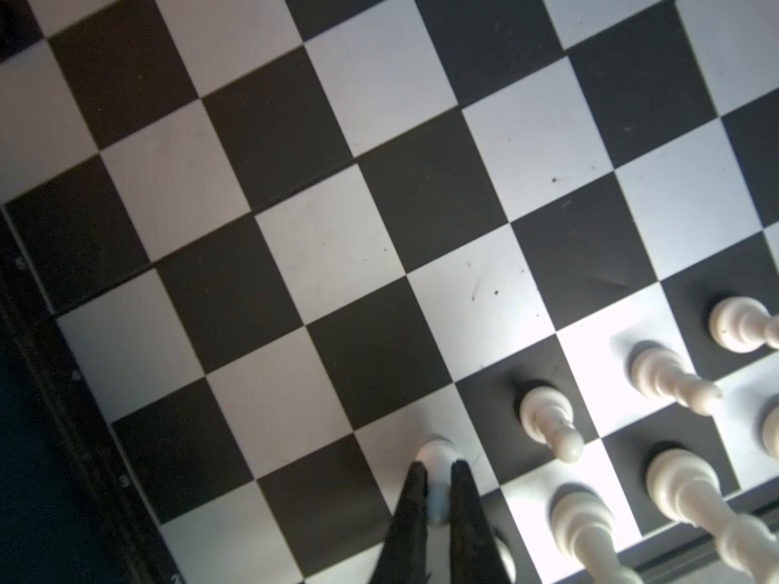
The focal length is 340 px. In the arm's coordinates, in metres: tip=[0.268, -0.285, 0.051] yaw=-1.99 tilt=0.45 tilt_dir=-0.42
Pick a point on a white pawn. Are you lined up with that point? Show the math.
White pawn: at (434, 451)
Where the gripper would land: (436, 461)
Offset right in the picture ≈ -0.001 m
Offset up in the picture ≈ 0.004 m
Picture right, in the arm's axes = (cos(yaw), sin(yaw)) = (cos(-1.99), sin(-1.99)) = (-0.407, -0.913)
Picture up, in the arm's axes = (-sin(yaw), cos(yaw)) = (0.913, -0.407)
Move = offset right × picture right + offset up × picture up = -0.001 × (-0.407, -0.913) + 0.004 × (0.913, -0.407) = (0.004, -0.001) m
New position = tip + move = (0.268, -0.285) + (0.004, -0.001) = (0.272, -0.286) m
Length of the move = √(0.004² + (-0.001)²) = 0.004 m
Lined up (within 0.02 m)? 0.004 < 0.02, so yes
